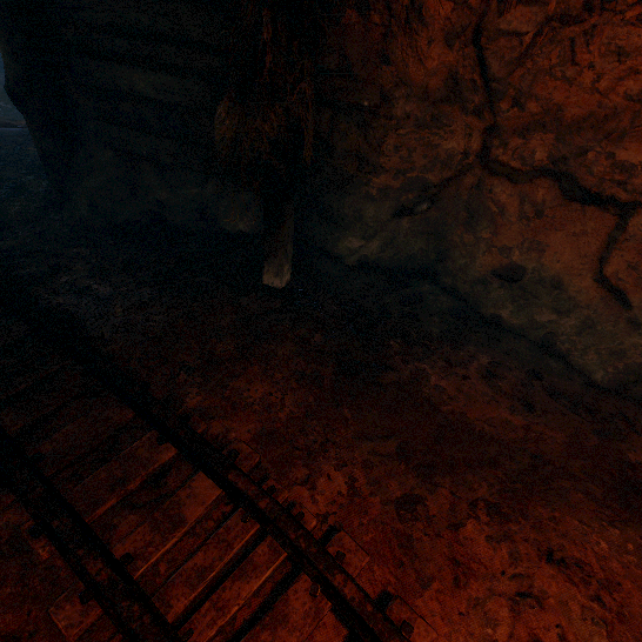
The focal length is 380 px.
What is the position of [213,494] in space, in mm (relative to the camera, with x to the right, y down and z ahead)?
(-608, 982, 2046)

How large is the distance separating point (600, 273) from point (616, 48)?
1.55m

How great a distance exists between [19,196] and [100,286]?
2.10m

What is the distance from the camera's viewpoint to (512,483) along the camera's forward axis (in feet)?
7.92

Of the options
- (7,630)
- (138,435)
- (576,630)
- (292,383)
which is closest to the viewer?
(7,630)

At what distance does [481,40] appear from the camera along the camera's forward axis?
108 inches

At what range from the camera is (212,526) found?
1986 millimetres

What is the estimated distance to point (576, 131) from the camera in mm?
2894

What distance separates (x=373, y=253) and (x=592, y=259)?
6.46 feet

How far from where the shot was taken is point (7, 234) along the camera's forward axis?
3.89m

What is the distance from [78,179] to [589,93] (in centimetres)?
469

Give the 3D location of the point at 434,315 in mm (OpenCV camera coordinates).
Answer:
(1132, -38, 3814)

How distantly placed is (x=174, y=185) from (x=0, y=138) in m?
3.59

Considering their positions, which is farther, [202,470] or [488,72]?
[488,72]

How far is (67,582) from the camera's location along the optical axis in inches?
65.9

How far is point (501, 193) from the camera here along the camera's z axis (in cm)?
335

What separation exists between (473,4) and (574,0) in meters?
0.60

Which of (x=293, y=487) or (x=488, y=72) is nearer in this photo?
(x=293, y=487)

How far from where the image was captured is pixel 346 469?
2.46m

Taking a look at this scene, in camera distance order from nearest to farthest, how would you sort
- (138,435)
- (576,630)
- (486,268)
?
(576,630) < (138,435) < (486,268)

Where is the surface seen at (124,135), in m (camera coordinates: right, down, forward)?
(-1.99, -1.85, 3.86)

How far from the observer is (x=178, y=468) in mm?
2243

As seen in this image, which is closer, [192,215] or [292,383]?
[292,383]
